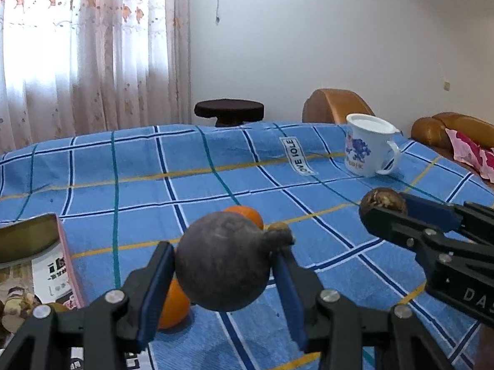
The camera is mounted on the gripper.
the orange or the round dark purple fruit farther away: The orange
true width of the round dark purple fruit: 4 cm
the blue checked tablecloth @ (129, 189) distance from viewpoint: 36 cm
